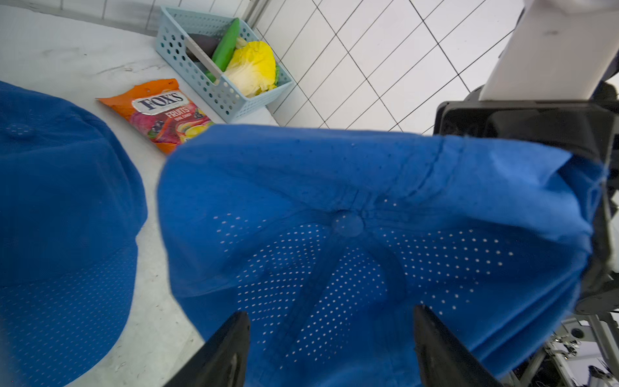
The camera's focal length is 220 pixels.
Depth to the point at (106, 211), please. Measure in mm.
226 mm.

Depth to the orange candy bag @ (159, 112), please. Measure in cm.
36.1 cm.

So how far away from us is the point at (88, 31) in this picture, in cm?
37.5 cm.

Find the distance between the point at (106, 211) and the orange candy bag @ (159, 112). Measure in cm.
19.6 cm.

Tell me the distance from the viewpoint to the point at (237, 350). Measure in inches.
3.2 in.

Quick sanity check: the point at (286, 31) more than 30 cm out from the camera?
Yes.

